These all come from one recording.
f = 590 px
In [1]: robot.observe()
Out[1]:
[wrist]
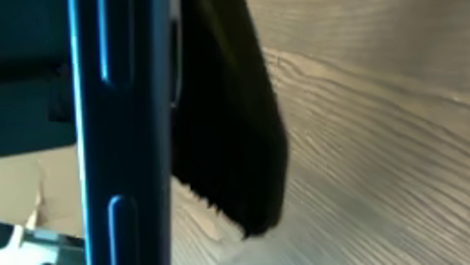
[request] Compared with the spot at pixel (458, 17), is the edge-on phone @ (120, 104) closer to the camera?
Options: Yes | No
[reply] Yes
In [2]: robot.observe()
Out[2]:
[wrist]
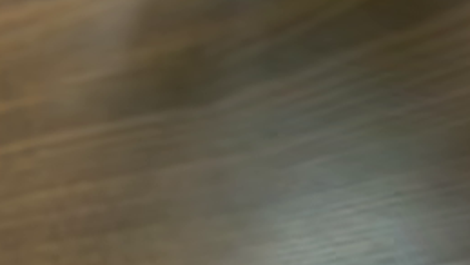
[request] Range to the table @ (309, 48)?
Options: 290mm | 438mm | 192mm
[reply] 192mm
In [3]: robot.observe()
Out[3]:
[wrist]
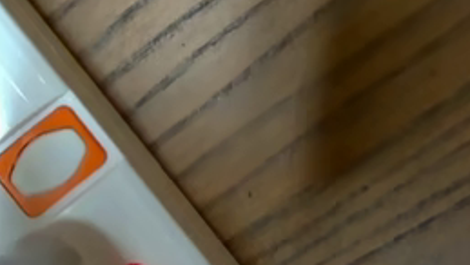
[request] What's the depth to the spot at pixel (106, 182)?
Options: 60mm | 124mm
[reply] 124mm
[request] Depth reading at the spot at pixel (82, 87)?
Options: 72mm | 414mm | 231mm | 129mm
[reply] 129mm
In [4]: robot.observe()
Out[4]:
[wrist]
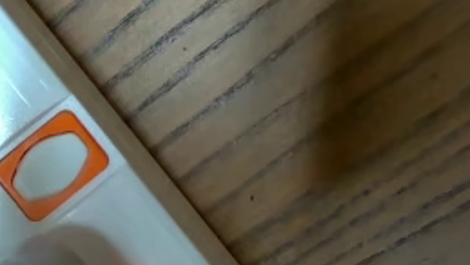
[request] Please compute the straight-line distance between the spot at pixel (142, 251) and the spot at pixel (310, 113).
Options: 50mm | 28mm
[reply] 50mm
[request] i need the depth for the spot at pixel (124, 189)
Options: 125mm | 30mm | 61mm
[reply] 125mm
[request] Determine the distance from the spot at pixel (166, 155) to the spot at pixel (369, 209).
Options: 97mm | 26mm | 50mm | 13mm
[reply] 50mm
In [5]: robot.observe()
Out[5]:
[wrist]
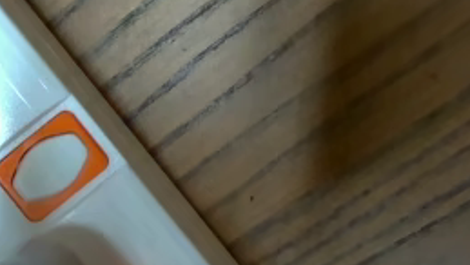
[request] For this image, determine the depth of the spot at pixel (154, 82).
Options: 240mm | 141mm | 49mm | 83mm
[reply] 141mm
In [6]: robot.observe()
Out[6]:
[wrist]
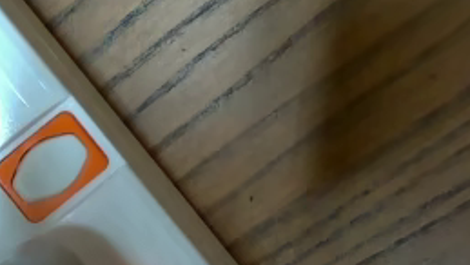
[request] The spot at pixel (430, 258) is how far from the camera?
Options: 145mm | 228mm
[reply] 145mm
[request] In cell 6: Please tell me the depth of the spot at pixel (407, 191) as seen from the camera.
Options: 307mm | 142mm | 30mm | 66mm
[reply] 142mm
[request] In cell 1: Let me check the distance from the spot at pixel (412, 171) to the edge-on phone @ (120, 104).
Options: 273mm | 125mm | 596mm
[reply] 273mm
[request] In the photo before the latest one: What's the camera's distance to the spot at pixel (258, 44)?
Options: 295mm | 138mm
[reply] 138mm
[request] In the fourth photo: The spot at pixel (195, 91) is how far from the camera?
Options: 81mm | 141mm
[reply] 141mm
